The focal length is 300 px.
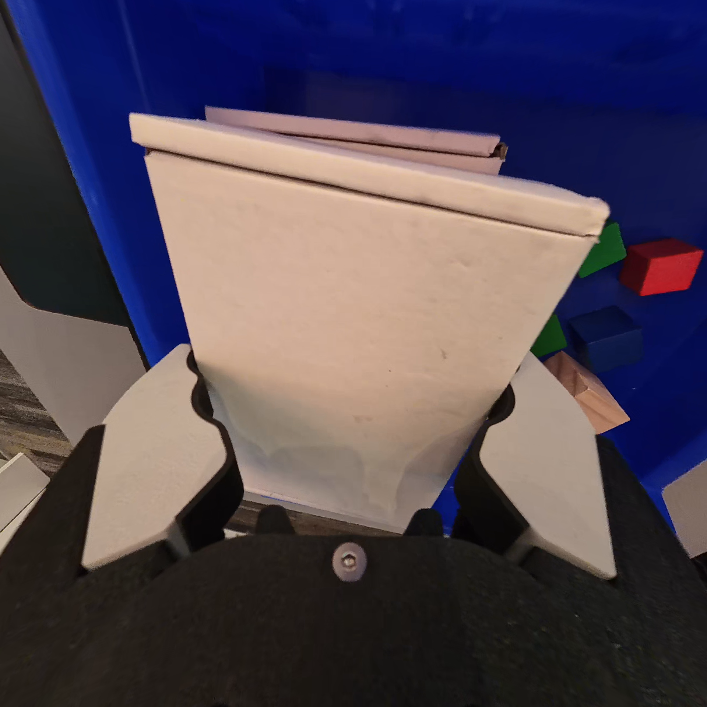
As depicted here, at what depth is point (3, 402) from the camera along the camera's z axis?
71.04 inches

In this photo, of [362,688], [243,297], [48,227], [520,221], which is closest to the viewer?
[362,688]

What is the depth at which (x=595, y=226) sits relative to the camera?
0.200ft

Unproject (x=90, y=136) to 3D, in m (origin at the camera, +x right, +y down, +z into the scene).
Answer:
(-0.070, -0.057, 0.079)

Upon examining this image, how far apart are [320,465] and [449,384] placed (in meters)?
0.067

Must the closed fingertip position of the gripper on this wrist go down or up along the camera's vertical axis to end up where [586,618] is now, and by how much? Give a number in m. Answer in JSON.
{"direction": "down", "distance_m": 0.050}

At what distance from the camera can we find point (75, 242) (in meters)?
0.210

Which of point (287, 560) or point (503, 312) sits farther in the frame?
point (503, 312)

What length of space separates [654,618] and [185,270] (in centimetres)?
12.1

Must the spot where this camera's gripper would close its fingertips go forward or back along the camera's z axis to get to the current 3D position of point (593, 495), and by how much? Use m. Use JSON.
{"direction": "back", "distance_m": 0.080}

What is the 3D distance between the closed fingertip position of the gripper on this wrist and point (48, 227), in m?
0.233

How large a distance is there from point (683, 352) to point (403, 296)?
220 mm

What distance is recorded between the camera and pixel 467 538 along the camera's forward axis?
176 millimetres

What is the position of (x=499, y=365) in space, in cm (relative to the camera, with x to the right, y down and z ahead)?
(4.2, 0.3, 8.6)

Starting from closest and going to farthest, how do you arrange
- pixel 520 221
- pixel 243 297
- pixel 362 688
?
pixel 362 688 < pixel 520 221 < pixel 243 297

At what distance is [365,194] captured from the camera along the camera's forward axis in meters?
0.066

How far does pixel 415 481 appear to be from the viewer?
123 millimetres

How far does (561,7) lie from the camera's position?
0.068 m

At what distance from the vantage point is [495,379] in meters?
0.089

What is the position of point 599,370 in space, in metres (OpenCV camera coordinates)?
(0.147, 0.010, 0.178)

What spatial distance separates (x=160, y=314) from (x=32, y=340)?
280 millimetres

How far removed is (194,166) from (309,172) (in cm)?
2.7

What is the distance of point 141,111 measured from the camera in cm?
8.9

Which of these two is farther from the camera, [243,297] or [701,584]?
[243,297]

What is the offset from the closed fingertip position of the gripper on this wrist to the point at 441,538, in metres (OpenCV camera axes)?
(0.017, 0.041, -0.091)

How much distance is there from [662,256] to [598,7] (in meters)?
0.124

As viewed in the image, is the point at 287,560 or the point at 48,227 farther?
the point at 48,227
